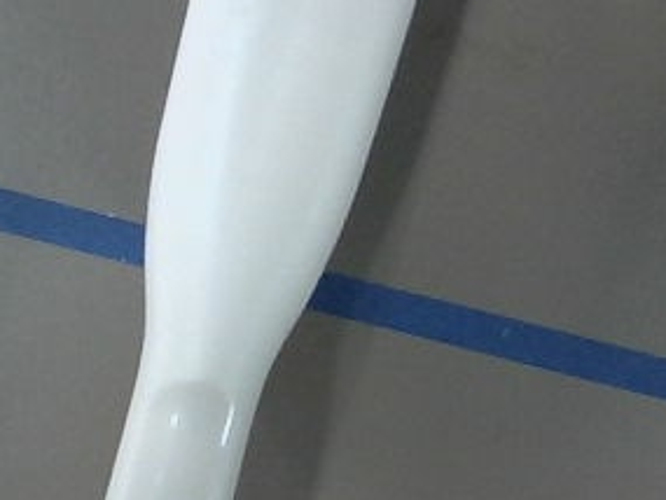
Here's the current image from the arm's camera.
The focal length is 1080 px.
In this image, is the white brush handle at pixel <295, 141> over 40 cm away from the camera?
no
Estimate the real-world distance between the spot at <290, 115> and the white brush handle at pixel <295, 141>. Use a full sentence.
The Euclidean distance from the spot at <290, 115> to the white brush handle at pixel <295, 141> measures 0.5 cm.
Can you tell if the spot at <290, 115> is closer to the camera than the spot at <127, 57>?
yes
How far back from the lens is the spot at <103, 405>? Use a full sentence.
The estimated depth of the spot at <103, 405> from the camera is 25.2 cm.
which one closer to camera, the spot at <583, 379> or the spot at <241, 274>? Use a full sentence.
In the depth comparison of the spot at <583, 379> and the spot at <241, 274>, the closer one is the spot at <241, 274>.
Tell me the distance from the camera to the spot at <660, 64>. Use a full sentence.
Relative to the camera, the spot at <660, 64> sits at a depth of 25.4 cm.
